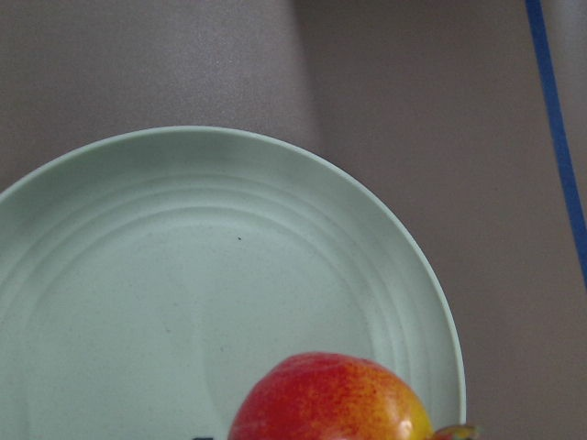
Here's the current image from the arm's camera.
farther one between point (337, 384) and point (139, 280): Point (139, 280)
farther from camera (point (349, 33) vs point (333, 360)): Point (349, 33)
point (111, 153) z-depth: 7 inches
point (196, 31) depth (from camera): 9 inches
